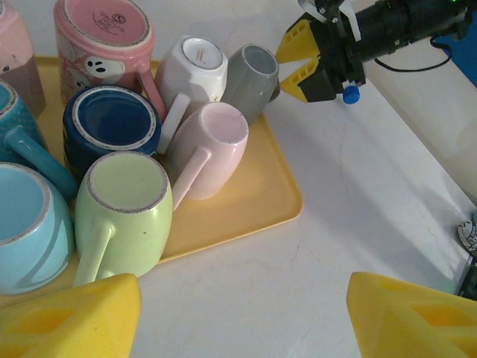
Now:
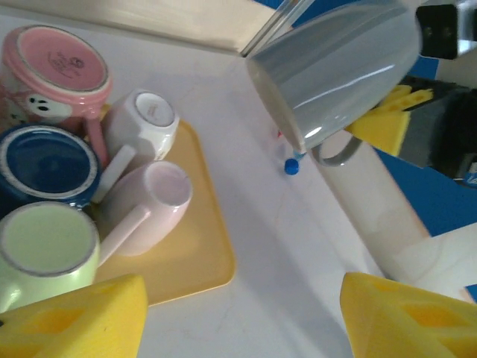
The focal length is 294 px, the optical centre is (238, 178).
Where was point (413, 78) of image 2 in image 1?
out of view
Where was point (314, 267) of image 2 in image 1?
[387, 196]
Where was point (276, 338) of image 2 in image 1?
[351, 266]
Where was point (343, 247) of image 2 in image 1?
[419, 174]
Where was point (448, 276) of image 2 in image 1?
out of view
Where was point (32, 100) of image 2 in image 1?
[90, 63]
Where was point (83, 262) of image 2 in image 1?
[159, 199]
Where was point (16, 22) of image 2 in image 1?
out of view
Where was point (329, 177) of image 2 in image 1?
[395, 101]
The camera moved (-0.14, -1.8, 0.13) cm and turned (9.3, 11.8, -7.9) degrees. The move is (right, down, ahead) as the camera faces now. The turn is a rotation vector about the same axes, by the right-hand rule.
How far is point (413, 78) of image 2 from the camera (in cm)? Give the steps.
Match in image 1: out of view, so can't triangulate
Depth by eye: about 26.6 cm
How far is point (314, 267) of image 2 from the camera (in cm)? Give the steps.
Match in image 1: (387, 196)
Lens distortion: small
Without the rotation = (387, 196) rotated by (-9.3, -11.8, 7.9) degrees = (313, 257)
Disparity in y = 257 - 267 = -10 px
Pixels from centre = 257 - 178 = 79 px
Depth = (focal length * move down - pixels from centre * move ahead) / disparity = (294 * (-1.8) - 79 * 0.13) / (-10) = (-529.2 - 10.27) / (-10) = -539.47 / (-10) = 53.9 cm
